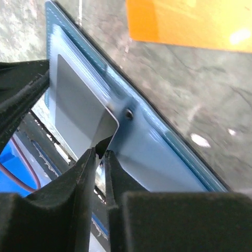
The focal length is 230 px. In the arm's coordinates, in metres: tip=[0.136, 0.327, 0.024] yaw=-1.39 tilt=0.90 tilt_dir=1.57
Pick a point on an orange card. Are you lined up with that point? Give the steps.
Orange card: pixel (202, 24)
Where the gripper would land if lowered straight down: (113, 144)
Offset right in the picture ≈ 0.042 m
Offset up in the picture ≈ 0.089 m
Picture right, in the arm's axes = (cos(yaw), sin(yaw)) = (cos(-1.39), sin(-1.39)) = (0.180, -0.984)
Picture up, in the arm's axes = (-sin(yaw), cos(yaw)) = (0.984, 0.180)
Move = offset right · picture right + offset up · picture up = 0.042 · (0.180, -0.984) + 0.089 · (0.984, 0.180) = (0.095, -0.025) m
New position = tip + move = (0.136, 0.327) + (0.095, -0.025) = (0.231, 0.302) m
Length of the move = √(0.095² + (-0.025)²) = 0.098 m
Lined up (within 0.02 m)? 0.098 ≥ 0.02, so no
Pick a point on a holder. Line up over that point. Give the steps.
Holder: pixel (155, 152)
Where the gripper would land if lowered straight down: (113, 144)
Offset right in the picture ≈ 0.035 m
Offset up in the picture ≈ 0.025 m (measured in the arm's xy plane; from this camera angle, the point appears below the landing spot)
Picture right, in the arm's axes = (cos(yaw), sin(yaw)) = (cos(-1.39), sin(-1.39)) = (0.180, -0.984)
Picture up, in the arm's axes = (-sin(yaw), cos(yaw)) = (0.984, 0.180)
Move = offset right · picture right + offset up · picture up = 0.035 · (0.180, -0.984) + 0.025 · (0.984, 0.180) = (0.031, -0.030) m
New position = tip + move = (0.136, 0.327) + (0.031, -0.030) = (0.167, 0.297) m
Length of the move = √(0.031² + (-0.030)²) = 0.043 m
Lined up before the move (within 0.02 m)? 0.043 ≥ 0.02, so no
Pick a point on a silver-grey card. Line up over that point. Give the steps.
Silver-grey card: pixel (76, 105)
Where the gripper would land if lowered straight down: (113, 144)
Offset right in the picture ≈ -0.026 m
Offset up in the picture ≈ 0.023 m
Picture right, in the arm's axes = (cos(yaw), sin(yaw)) = (cos(-1.39), sin(-1.39)) = (0.180, -0.984)
Picture up, in the arm's axes = (-sin(yaw), cos(yaw)) = (0.984, 0.180)
Move = offset right · picture right + offset up · picture up = -0.026 · (0.180, -0.984) + 0.023 · (0.984, 0.180) = (0.018, 0.030) m
New position = tip + move = (0.136, 0.327) + (0.018, 0.030) = (0.154, 0.357) m
Length of the move = √(0.018² + 0.030²) = 0.035 m
Lined up before the move (within 0.02 m)? 0.035 ≥ 0.02, so no
